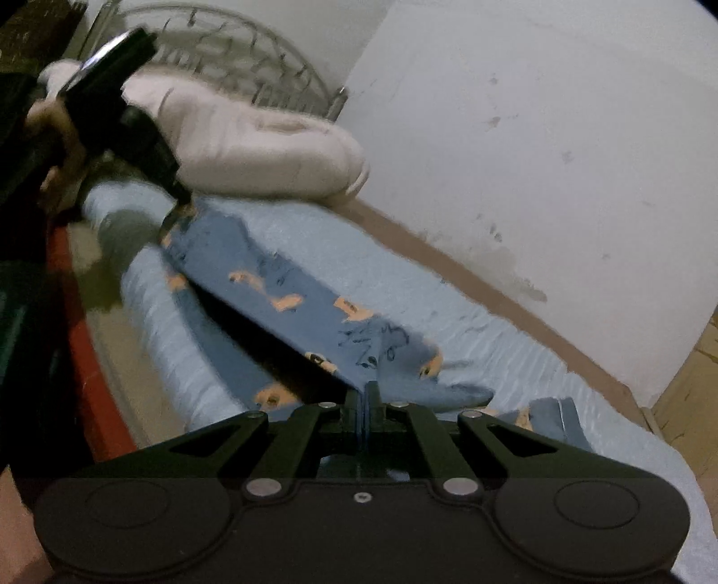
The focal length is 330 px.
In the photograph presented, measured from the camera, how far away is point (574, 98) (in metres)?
1.121

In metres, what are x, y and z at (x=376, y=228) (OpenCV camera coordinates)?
(0.049, -0.321, 1.299)

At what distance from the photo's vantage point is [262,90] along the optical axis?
54.74 inches

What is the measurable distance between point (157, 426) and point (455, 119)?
5.739 feet

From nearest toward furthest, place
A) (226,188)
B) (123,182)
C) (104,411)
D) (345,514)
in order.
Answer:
(345,514)
(104,411)
(123,182)
(226,188)

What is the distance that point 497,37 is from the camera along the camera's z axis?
4.078 ft

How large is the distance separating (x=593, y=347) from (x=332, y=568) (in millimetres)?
1590

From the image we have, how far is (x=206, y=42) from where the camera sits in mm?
1004

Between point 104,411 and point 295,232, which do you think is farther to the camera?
point 295,232

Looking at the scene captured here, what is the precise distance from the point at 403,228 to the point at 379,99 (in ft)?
2.686

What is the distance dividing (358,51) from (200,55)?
102.4 cm

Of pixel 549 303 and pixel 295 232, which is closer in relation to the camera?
pixel 295 232

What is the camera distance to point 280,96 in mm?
1483

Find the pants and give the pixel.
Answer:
(287, 297)

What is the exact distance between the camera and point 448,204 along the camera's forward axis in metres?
1.547

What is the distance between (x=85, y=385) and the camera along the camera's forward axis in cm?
18.8

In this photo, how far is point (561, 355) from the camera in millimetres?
1010

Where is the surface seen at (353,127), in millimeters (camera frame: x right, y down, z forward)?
(-59, -1072, 1770)
